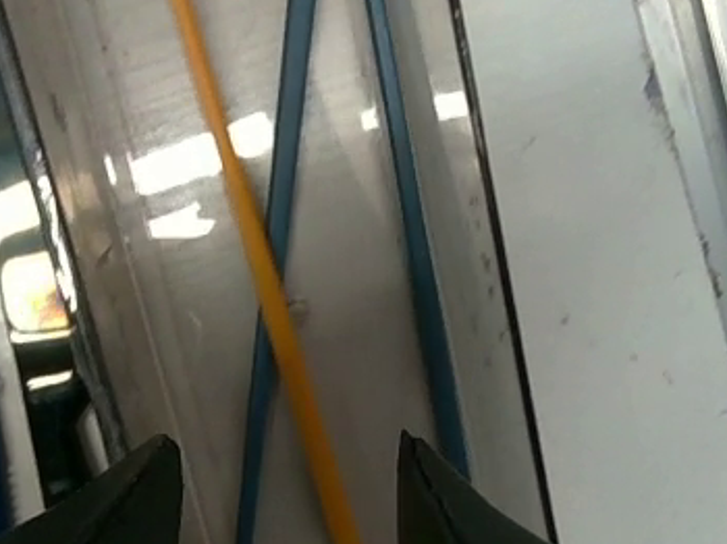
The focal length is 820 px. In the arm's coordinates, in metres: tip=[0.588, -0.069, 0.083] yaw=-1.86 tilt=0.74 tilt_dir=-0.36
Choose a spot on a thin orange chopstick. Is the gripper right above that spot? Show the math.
Thin orange chopstick: pixel (268, 287)
Spot straight below the gripper: (283, 392)
Error right in the image: about -0.004 m
Error up in the image: about 0.026 m
Image right, in the arm's axes = (cos(yaw), sin(yaw)) = (cos(-1.86), sin(-1.86)) = (-0.285, -0.958)
Image up, in the arm's axes = (-sin(yaw), cos(yaw)) = (0.958, -0.285)
Move = error right * image right + error up * image up = -0.004 * (-0.285, -0.958) + 0.026 * (0.958, -0.285) = (0.026, -0.004) m
Goal = tip + move = (0.588, -0.069) + (0.026, -0.004) = (0.614, -0.073) m
Length of the move = sqrt(0.026^2 + (-0.004)^2) = 0.026 m
Lined up (within 0.02 m)? 0.026 >= 0.02, so no
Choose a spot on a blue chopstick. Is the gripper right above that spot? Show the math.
Blue chopstick: pixel (295, 75)
Spot straight below the gripper: (283, 392)
Error right in the image: about 0.003 m
Error up in the image: about 0.077 m
Image right, in the arm's axes = (cos(yaw), sin(yaw)) = (cos(-1.86), sin(-1.86)) = (-0.285, -0.958)
Image up, in the arm's axes = (-sin(yaw), cos(yaw)) = (0.958, -0.285)
Move = error right * image right + error up * image up = 0.003 * (-0.285, -0.958) + 0.077 * (0.958, -0.285) = (0.073, -0.025) m
Goal = tip + move = (0.588, -0.069) + (0.073, -0.025) = (0.661, -0.094) m
Length of the move = sqrt(0.073^2 + (-0.025)^2) = 0.077 m
Lined up (within 0.02 m)? 0.077 >= 0.02, so no
